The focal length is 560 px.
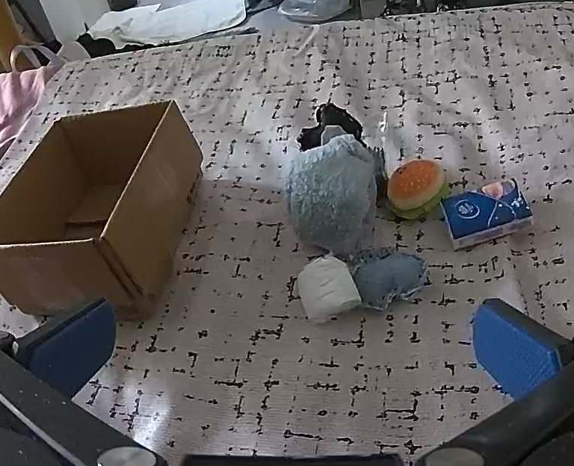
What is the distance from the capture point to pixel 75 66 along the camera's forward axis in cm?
81.4

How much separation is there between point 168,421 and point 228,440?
0.05 m

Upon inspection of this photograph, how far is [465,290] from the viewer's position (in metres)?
0.41

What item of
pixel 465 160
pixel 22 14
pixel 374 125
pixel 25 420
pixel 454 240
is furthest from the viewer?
pixel 22 14

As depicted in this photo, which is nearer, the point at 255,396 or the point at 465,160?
the point at 255,396

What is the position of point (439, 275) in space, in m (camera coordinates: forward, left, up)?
(0.422, -0.117, -0.034)

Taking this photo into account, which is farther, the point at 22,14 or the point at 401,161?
the point at 22,14

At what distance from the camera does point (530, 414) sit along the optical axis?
2.67 inches

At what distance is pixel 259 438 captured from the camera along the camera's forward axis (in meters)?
0.36

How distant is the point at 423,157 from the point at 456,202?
0.292ft

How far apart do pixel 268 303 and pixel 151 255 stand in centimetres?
10.0

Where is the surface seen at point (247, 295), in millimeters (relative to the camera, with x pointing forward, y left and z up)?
(447, 32, -50)

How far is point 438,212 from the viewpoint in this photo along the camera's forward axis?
47.8cm

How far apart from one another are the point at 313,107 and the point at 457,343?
0.34 metres

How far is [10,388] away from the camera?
7.3cm

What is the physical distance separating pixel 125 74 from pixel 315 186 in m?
0.47

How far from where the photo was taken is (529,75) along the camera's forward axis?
22.08 inches

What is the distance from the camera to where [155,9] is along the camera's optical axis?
196.8cm

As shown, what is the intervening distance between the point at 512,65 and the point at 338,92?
20.5cm

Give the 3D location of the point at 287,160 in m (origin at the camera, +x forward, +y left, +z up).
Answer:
(0.565, 0.000, 0.073)

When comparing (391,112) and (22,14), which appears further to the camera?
(22,14)

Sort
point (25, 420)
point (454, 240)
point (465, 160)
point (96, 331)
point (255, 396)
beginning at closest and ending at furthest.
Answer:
1. point (25, 420)
2. point (96, 331)
3. point (255, 396)
4. point (454, 240)
5. point (465, 160)

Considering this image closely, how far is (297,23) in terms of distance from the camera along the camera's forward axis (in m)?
1.67
